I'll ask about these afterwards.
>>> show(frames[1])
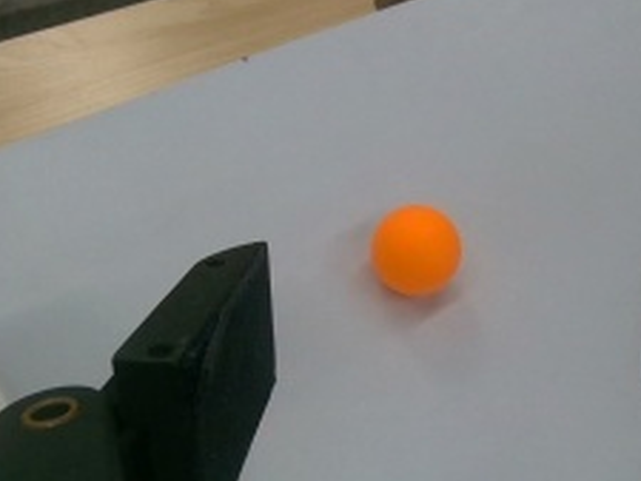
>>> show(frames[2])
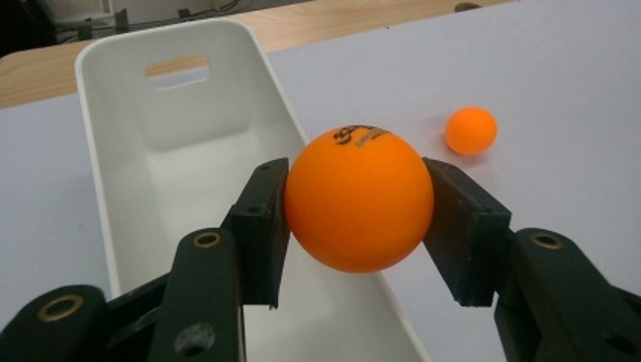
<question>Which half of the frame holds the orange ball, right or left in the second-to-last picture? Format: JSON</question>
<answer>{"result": "right"}</answer>
